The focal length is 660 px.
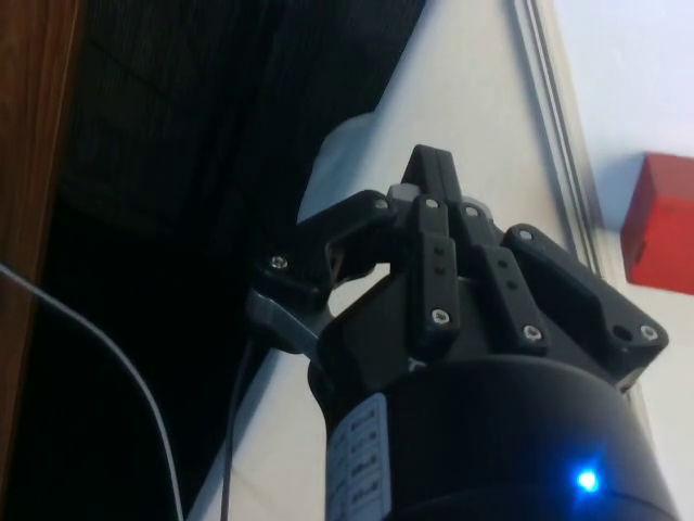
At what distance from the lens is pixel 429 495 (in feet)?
0.332

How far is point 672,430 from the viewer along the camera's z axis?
43.4 cm

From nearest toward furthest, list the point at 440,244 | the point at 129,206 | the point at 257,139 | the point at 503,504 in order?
1. the point at 503,504
2. the point at 440,244
3. the point at 257,139
4. the point at 129,206

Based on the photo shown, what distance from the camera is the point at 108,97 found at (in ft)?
4.113

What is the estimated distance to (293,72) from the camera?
3.863 ft

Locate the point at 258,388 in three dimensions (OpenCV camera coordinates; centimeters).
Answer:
(-6.9, 8.9, 50.4)

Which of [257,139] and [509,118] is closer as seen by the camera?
[509,118]

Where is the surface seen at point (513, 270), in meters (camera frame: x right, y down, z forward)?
(0.040, 0.000, 0.161)

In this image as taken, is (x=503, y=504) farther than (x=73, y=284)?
No

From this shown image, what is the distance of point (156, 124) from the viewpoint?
126.7cm

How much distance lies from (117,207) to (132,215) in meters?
0.034

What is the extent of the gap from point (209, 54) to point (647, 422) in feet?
3.260

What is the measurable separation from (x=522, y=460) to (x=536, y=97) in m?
0.271

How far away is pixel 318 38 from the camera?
114.0 cm

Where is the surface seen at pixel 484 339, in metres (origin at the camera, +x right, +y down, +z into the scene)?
(0.029, 0.015, 0.144)

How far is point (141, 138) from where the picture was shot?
4.229 ft

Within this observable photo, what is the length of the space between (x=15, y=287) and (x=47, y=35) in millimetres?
210

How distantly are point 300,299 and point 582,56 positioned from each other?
0.761 feet

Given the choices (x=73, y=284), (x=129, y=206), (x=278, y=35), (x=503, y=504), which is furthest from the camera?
(x=73, y=284)

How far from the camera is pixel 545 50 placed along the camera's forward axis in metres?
0.321

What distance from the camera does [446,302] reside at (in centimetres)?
14.4

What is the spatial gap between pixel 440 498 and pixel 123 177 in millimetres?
1350

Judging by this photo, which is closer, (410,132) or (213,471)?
(410,132)
